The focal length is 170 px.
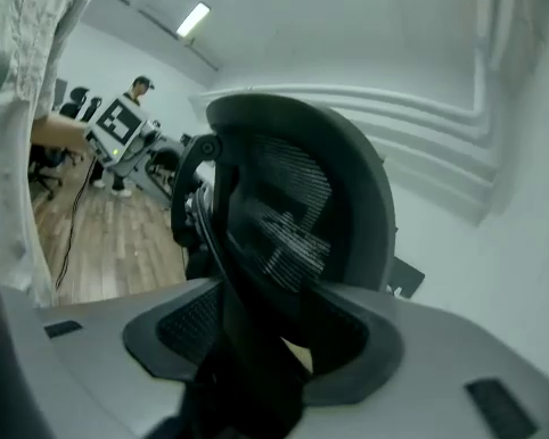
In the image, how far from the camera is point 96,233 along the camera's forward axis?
105.7 centimetres

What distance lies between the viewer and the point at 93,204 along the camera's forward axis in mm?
1297

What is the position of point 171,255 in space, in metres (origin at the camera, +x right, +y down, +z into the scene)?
(-0.982, 0.369, 1.487)

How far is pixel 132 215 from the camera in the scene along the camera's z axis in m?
1.606

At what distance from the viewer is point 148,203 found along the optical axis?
206.3 cm

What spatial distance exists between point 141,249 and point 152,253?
0.099 metres

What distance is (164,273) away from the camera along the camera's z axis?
124.8cm

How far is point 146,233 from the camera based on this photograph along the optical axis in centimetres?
151.6

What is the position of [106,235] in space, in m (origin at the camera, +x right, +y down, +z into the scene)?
(-1.474, 0.194, 1.126)

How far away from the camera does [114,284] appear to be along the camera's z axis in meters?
0.859

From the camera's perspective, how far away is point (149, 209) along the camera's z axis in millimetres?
1940

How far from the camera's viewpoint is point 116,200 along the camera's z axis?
162.0 cm

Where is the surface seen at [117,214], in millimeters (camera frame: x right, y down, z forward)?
(-1704, -10, 1450)
